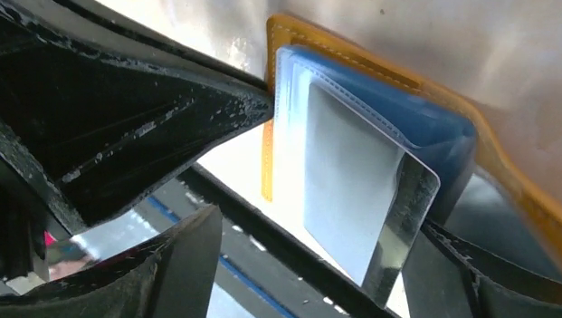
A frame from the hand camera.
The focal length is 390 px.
the spot at pixel 302,89 camera depth (cm): 13.4
the spot at pixel 300,217 depth value (cm): 17.2
3D distance between the spot at pixel 133,15 and the spot at pixel 302,89 (cm): 11.4
